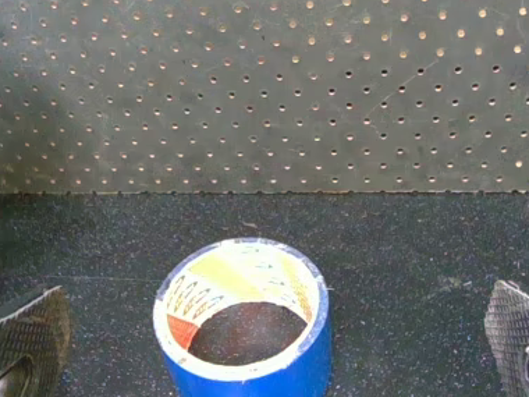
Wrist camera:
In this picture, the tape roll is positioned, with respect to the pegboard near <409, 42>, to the left.
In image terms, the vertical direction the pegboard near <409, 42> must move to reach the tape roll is down.
